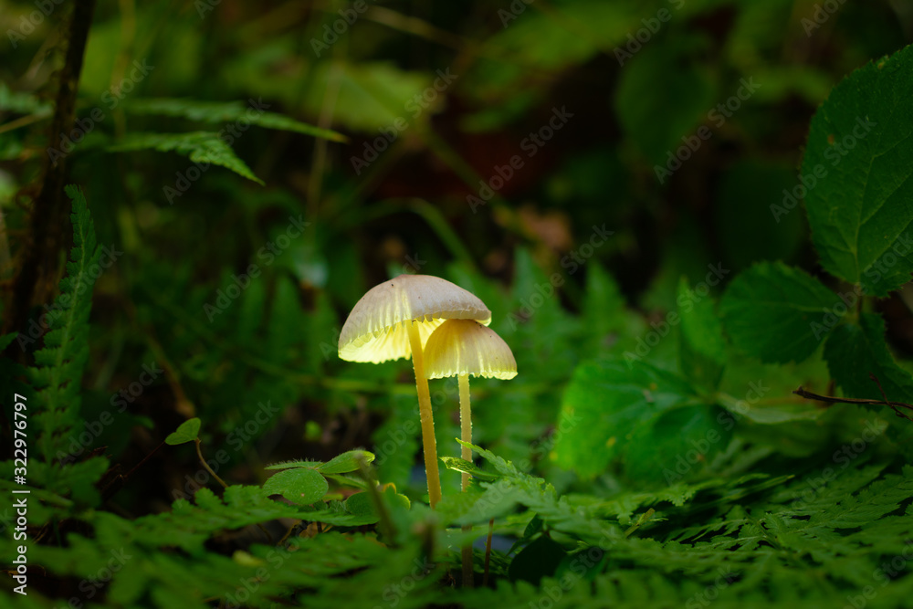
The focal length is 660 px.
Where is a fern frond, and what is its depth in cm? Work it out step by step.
Position in the image: (67, 336)
Edges: (47, 459), (80, 191)
Span in the image = sqrt((80 - 47)**2 + (459 - 191)**2) = 270 px
Physical span ~ 5.0 cm
Distance from the camera = focal length * physical span / span in the image = 660 * 5.0 / 270 = 12.2 cm
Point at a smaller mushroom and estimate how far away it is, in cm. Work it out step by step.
Position in the image: (461, 363)
Edges: (466, 320), (468, 584)
Span in the image = sqrt((468 - 466)**2 + (584 - 320)**2) = 264 px
Physical span ~ 5.7 cm
Distance from the camera = focal length * physical span / span in the image = 660 * 5.7 / 264 = 14.2 cm
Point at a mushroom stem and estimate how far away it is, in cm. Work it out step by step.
Position in the image: (466, 477)
Edges: (464, 374), (467, 586)
Span in the image = sqrt((467 - 464)**2 + (586 - 374)**2) = 212 px
Physical span ~ 4.6 cm
Distance from the camera = focal length * physical span / span in the image = 660 * 4.6 / 212 = 14.3 cm
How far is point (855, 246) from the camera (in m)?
0.144
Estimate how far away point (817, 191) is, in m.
0.148
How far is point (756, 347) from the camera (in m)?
0.158
